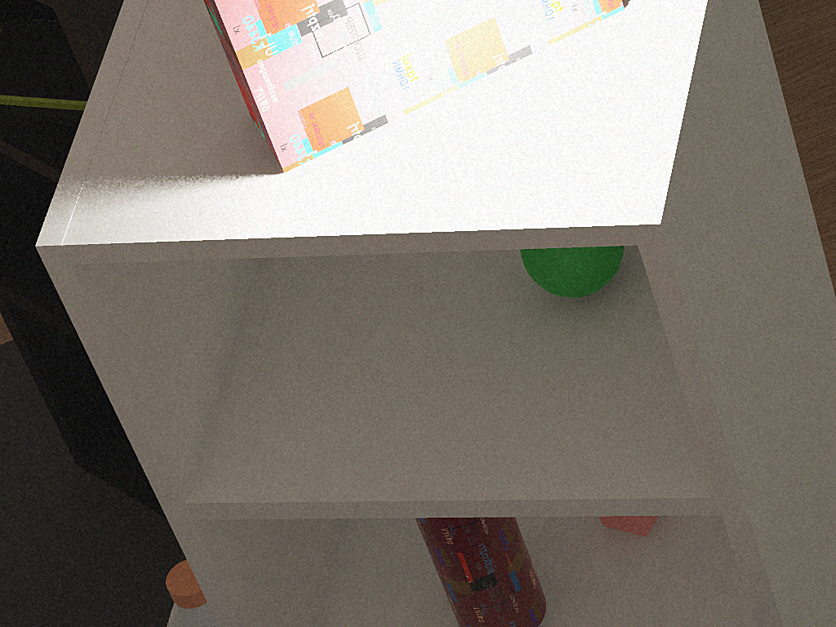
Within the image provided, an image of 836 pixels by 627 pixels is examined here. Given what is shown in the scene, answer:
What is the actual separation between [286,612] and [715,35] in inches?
18.64

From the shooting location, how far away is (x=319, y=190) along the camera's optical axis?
5.850ft

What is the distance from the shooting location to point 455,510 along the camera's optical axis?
6.251 ft

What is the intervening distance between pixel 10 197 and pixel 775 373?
69.0cm

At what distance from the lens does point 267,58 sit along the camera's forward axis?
174.9cm

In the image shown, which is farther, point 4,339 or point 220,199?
point 4,339

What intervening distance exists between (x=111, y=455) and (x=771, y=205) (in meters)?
0.777

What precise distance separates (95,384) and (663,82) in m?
0.871

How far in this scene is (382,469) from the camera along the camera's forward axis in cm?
192.8

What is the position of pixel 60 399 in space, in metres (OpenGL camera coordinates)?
(-0.252, -0.061, -2.531)

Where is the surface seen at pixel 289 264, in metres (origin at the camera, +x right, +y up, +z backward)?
(-0.073, 0.028, -2.054)

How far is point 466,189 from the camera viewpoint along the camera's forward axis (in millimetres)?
1756

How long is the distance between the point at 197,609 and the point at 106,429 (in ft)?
1.062

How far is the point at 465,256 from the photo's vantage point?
6.631 feet

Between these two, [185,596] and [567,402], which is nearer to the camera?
[567,402]

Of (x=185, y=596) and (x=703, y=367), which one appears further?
(x=185, y=596)

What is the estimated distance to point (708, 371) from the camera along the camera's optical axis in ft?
5.856

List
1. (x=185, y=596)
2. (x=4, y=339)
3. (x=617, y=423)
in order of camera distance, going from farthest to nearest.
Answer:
1. (x=4, y=339)
2. (x=185, y=596)
3. (x=617, y=423)

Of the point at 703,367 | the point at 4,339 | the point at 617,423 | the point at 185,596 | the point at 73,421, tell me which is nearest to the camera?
the point at 703,367

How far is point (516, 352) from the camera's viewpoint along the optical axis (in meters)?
1.961

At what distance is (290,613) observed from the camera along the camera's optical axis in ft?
6.875

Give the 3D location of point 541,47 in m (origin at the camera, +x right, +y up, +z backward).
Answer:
(0.062, 0.133, -1.810)

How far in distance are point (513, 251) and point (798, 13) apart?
6.858 ft
